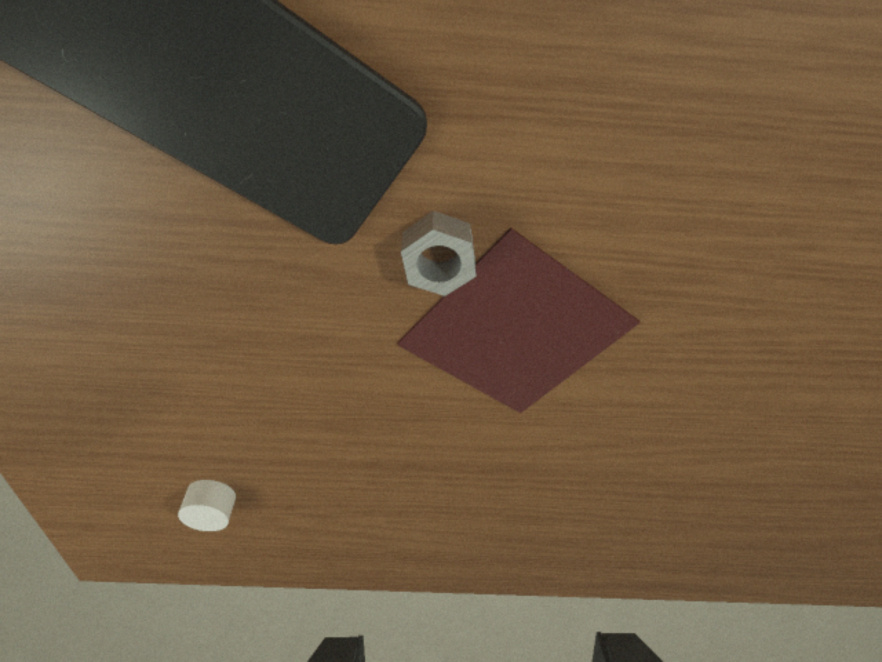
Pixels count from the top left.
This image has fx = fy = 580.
Relative to the gripper, the cylinder is on the left.
Judging by the wrist camera, the tool tip reaches alignment with the nut by moving up.
The tile lies ahead of the gripper tips, along the gripper axis, by 7.9 in.
In the pointing direction, the distance still to close between the jaws and the cylinder is 9.2 in.
